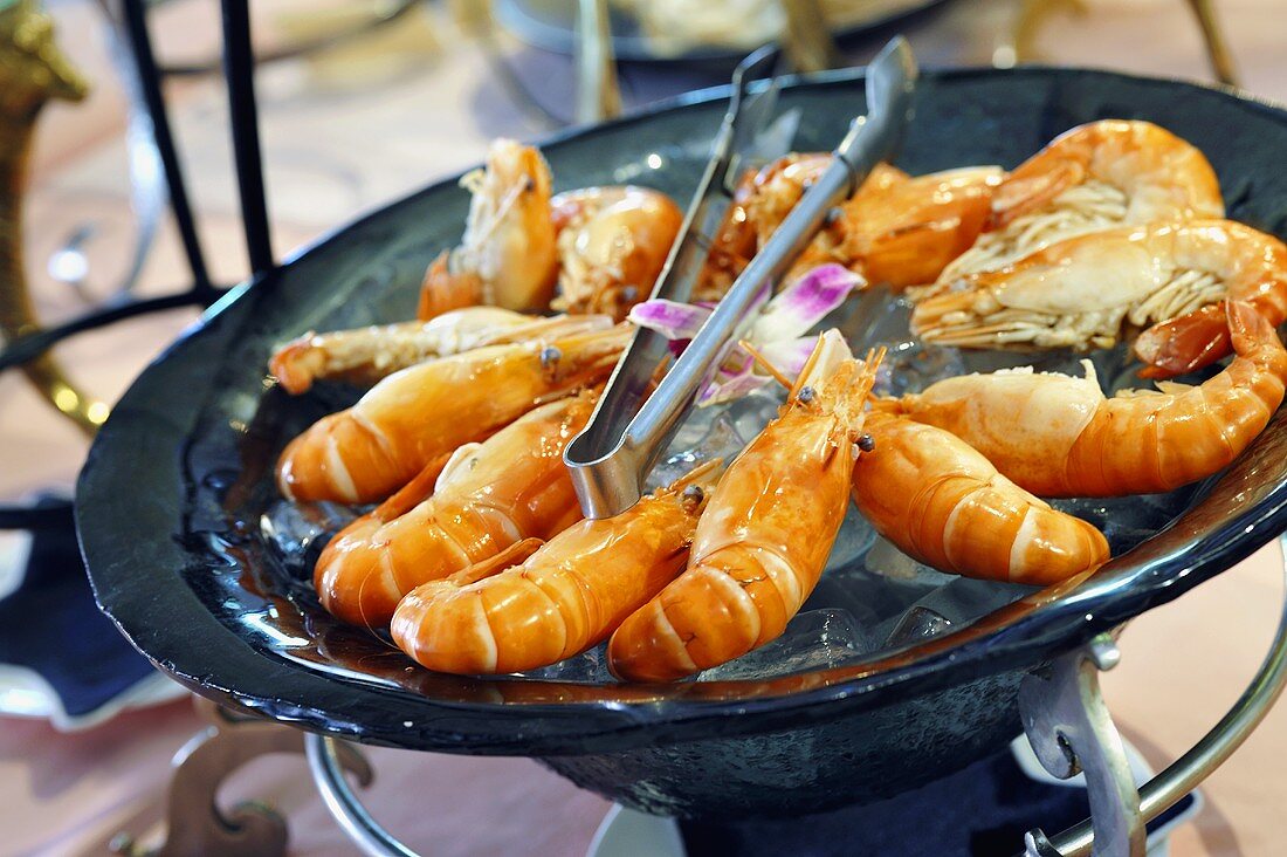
Which is more close to camera, the cooked prawn seen at [436, 412] or the chrome stand leg seen at [1084, 747]?
chrome stand leg
